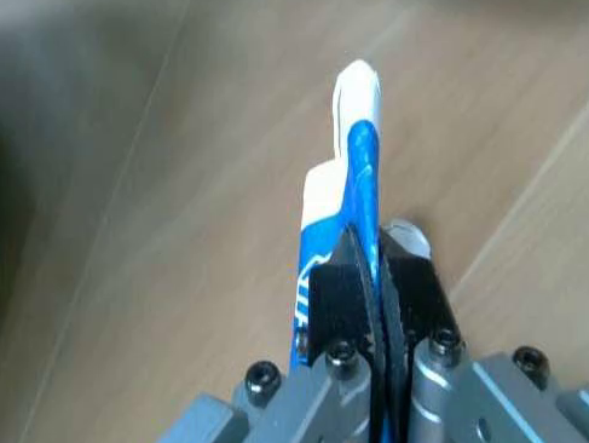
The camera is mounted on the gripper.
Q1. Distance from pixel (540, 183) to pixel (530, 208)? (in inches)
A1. 0.7 inches

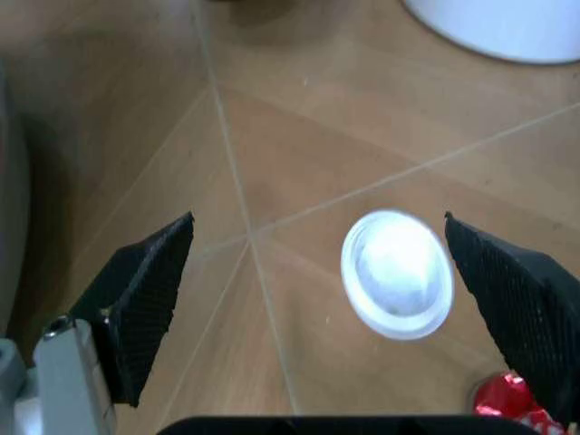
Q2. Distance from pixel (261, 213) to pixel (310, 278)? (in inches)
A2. 2.8 inches

